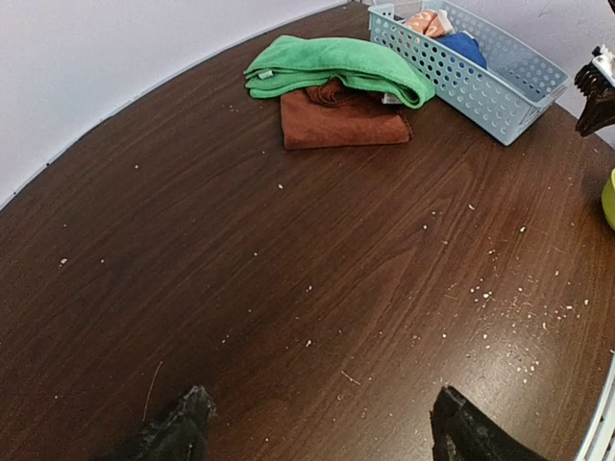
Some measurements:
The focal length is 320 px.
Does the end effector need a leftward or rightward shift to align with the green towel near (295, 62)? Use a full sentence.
Compared with the jaws, the green towel is off to the left.
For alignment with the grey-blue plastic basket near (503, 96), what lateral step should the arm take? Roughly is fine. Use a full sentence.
The sideways correction needed to align the end effector with the grey-blue plastic basket is 228 millimetres to the right.
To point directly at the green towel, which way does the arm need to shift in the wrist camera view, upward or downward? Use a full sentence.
To face the green towel head-on, the arm should shift in its camera frame up.
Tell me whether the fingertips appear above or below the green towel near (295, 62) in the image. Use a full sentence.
The fingertips appear below the green towel near (295, 62) in the image.
